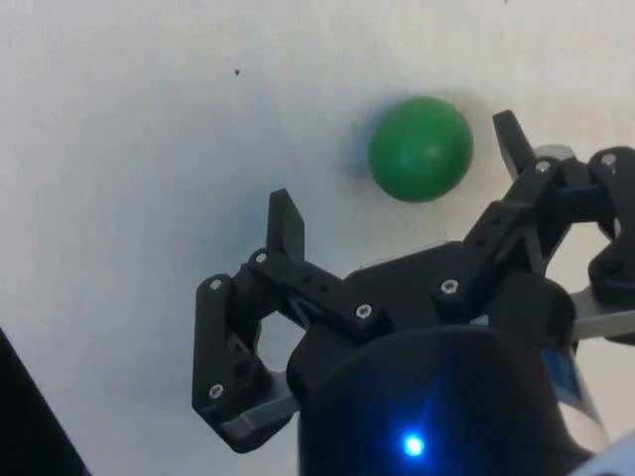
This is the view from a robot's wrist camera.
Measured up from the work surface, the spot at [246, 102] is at 0 cm.
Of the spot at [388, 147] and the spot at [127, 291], the spot at [127, 291] is lower.
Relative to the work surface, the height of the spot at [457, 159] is 4 cm.
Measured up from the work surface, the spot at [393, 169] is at 4 cm.
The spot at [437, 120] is 3 cm above the work surface.
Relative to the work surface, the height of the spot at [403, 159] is 4 cm.
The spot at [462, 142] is 3 cm above the work surface.
